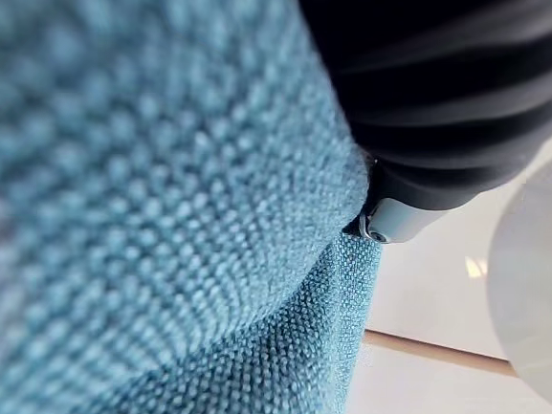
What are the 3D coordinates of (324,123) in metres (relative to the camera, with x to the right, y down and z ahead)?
(0.011, -0.019, 0.065)

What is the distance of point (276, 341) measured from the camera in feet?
0.263

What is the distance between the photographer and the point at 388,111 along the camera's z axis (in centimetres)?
6.1

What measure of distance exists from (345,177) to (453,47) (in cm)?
4.0

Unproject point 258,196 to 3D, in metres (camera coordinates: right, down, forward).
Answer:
(-0.004, -0.002, 0.061)

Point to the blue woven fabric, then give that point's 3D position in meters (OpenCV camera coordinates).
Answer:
[146, 209], at (-0.020, 0.000, 0.047)

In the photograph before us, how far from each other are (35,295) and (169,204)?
22mm

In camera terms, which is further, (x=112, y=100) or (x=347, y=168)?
(x=347, y=168)

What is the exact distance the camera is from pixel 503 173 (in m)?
0.071

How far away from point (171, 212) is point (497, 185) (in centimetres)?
8.4

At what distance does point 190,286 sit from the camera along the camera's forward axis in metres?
0.059

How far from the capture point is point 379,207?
9.6 cm

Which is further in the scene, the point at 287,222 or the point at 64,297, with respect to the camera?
the point at 287,222

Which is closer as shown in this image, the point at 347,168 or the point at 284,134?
the point at 284,134

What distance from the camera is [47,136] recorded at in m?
0.041

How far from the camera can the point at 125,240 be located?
47mm

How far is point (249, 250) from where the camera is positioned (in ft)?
0.219

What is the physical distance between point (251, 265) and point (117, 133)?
40 millimetres
